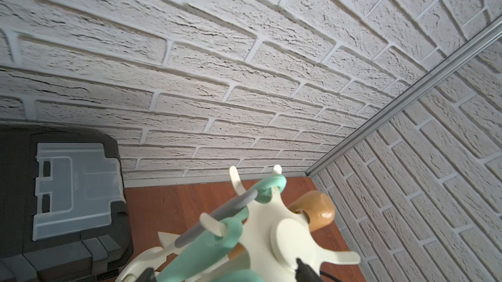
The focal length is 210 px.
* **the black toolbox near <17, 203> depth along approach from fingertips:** 14 cm
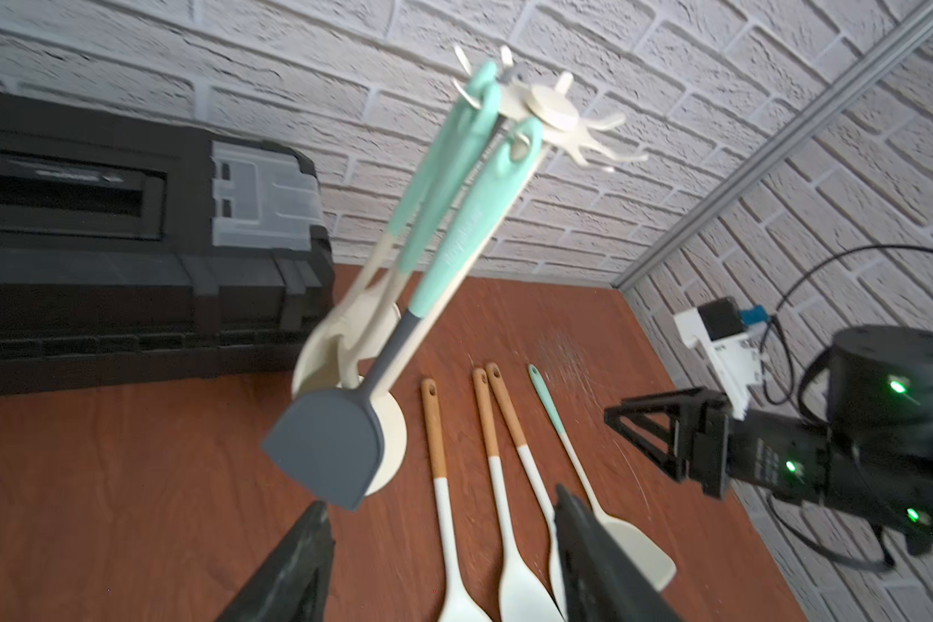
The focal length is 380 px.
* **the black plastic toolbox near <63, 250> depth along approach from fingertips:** 19 cm
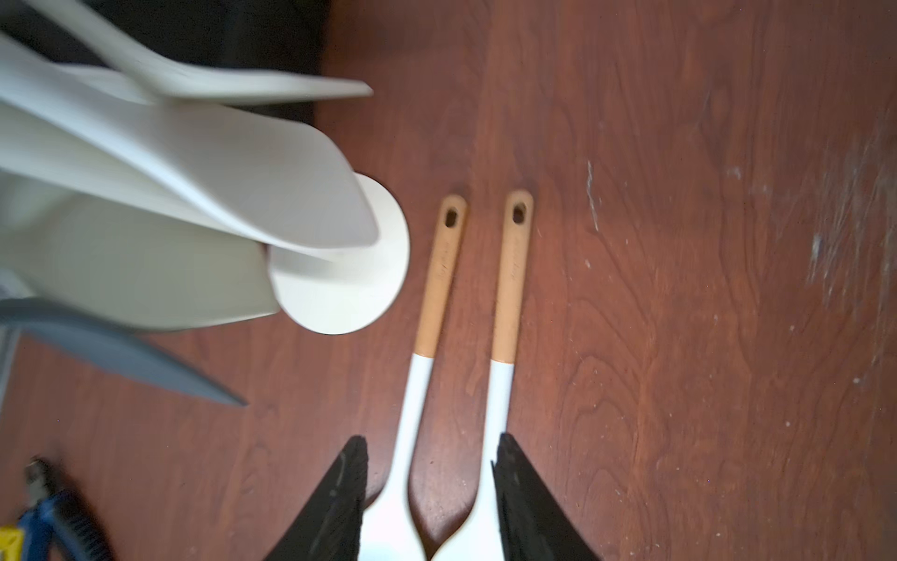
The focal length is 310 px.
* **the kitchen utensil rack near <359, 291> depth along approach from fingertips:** 18 cm
